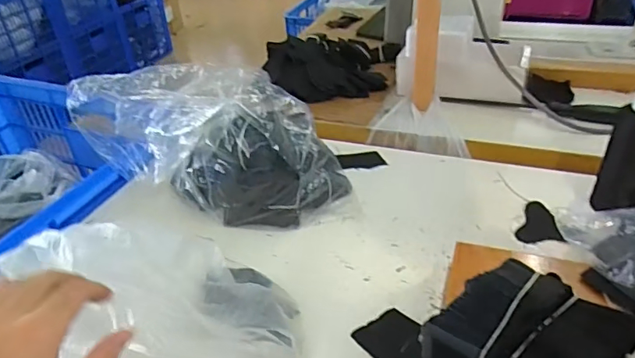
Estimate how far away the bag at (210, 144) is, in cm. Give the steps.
Edge pixels: (86, 76), (339, 200)
Physical size ≈ 34.3 cm
Apparent size = √((339 − 86)² + (200 − 76)²) = 282 px
Focal length ≈ 490 px
Distance = focal length × physical size / apparent size = 490 × 34.3 / 282 = 59.6 cm
